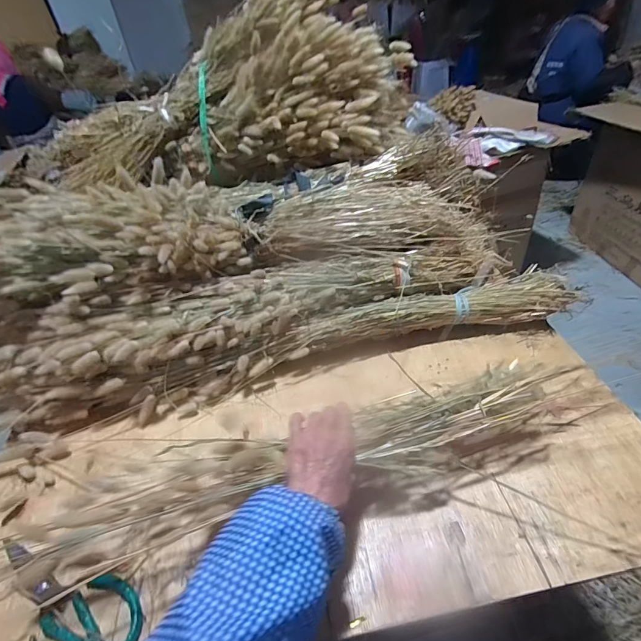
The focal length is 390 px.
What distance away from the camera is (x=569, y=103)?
2117 millimetres

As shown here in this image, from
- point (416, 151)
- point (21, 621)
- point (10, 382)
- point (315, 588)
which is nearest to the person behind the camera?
point (315, 588)

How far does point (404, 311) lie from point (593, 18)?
2.448 m

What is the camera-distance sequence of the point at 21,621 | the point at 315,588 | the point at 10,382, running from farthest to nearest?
1. the point at 10,382
2. the point at 21,621
3. the point at 315,588

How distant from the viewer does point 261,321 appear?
618mm

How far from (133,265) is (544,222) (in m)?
2.251

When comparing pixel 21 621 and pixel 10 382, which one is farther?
pixel 10 382

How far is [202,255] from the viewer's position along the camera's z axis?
64.6 cm

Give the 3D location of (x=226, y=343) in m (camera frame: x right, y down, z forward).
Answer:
(-0.144, 0.039, 0.613)

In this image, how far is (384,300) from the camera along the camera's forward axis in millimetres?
669

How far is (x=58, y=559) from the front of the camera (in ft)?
1.473

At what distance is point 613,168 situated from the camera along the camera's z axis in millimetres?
1693

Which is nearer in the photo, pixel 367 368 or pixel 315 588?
pixel 315 588

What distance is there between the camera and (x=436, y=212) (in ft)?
2.239

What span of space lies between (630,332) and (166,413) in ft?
5.730

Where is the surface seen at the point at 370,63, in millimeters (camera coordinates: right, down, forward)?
(109, -539, 869)

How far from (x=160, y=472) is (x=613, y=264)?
2.045 meters

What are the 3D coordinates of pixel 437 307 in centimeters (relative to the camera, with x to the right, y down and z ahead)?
(19.9, -2.0, 64.9)

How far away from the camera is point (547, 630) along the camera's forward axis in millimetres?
707

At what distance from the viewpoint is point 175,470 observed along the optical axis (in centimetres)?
45.0

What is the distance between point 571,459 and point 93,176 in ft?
3.689

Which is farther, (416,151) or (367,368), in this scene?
(416,151)

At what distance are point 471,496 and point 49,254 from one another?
69.4 cm
